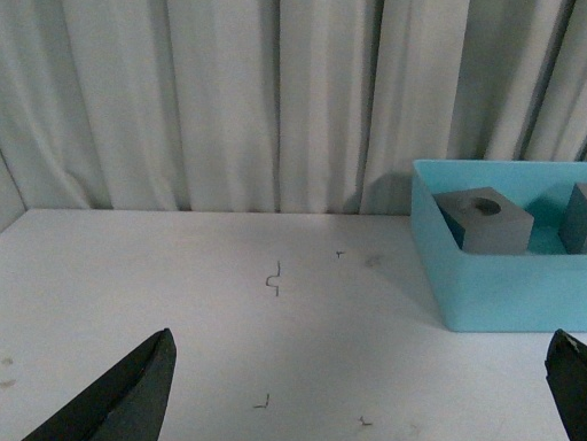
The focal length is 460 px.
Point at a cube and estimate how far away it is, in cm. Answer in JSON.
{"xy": [485, 221], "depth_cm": 50.2}
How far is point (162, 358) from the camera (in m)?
0.092
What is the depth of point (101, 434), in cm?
7.1
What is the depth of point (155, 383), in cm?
8.9
